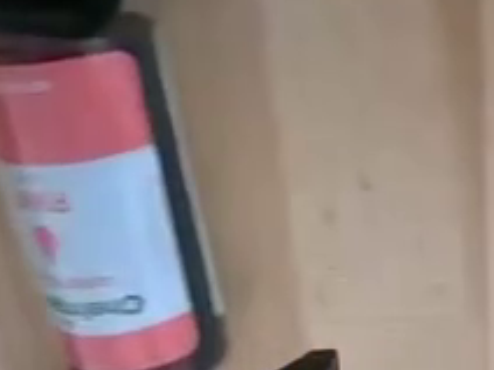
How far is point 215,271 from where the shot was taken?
19.2cm

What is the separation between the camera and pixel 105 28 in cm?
11.9

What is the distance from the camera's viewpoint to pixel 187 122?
0.585ft

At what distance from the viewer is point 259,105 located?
173 millimetres

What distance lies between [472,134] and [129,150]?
0.07 metres

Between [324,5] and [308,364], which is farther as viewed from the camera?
[324,5]

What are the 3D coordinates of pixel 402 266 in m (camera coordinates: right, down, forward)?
(0.037, 0.020, 0.182)

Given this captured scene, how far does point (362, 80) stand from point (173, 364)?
0.240 ft

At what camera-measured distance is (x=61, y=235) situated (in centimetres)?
15.6

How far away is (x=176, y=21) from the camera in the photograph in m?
0.17

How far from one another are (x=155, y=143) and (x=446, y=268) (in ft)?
0.25

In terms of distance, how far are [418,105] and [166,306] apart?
0.07 meters

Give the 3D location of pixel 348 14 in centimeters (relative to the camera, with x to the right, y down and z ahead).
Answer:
(2.2, -3.6, 16.2)

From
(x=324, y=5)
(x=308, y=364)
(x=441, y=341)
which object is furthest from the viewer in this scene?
(x=441, y=341)

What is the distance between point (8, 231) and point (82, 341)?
0.04 m

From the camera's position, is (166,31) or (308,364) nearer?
(308,364)

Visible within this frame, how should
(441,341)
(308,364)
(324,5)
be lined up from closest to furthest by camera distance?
1. (308,364)
2. (324,5)
3. (441,341)

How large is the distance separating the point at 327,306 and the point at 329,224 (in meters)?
0.02

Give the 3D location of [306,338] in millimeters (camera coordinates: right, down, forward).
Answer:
(15, 39, 195)

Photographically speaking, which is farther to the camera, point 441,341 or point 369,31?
point 441,341

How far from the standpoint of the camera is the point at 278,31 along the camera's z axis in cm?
16.6

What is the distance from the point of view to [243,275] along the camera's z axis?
0.626 ft

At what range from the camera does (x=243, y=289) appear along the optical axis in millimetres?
192
